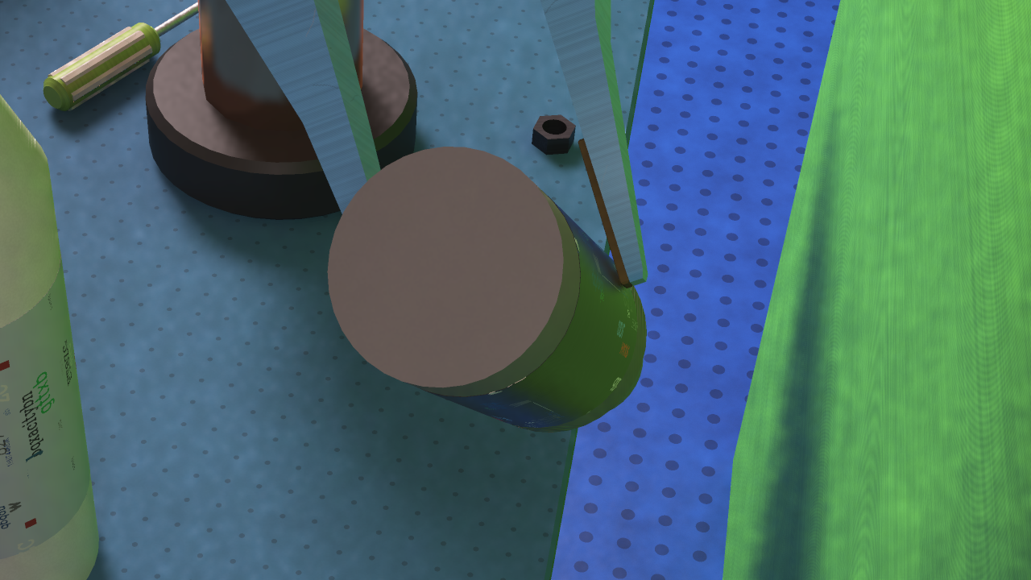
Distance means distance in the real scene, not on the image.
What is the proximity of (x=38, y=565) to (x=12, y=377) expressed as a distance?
3.83 inches

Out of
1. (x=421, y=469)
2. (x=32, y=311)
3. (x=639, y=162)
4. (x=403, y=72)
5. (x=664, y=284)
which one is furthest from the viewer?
(x=639, y=162)

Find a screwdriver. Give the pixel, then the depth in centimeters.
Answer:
(108, 63), 90.1 centimeters

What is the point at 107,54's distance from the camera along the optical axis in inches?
35.48

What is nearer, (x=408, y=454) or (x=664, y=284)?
(x=408, y=454)

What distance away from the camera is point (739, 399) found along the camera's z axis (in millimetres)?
1703

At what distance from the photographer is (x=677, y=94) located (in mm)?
2058

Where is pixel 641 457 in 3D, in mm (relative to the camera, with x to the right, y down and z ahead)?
(116, 155, 1638)

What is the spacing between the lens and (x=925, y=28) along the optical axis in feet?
2.75

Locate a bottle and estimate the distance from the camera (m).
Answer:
[484,292], 0.324 m

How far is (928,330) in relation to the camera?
695 mm

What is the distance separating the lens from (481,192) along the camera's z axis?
327mm

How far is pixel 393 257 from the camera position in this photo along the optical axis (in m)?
0.33

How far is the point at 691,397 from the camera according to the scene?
1.70m

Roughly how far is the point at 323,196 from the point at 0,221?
299mm

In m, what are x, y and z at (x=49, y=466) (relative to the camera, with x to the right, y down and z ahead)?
(-0.164, 0.062, 0.626)

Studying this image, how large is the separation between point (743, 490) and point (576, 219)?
66.1 centimetres

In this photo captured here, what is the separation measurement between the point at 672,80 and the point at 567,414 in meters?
1.72

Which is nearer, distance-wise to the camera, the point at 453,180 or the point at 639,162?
the point at 453,180
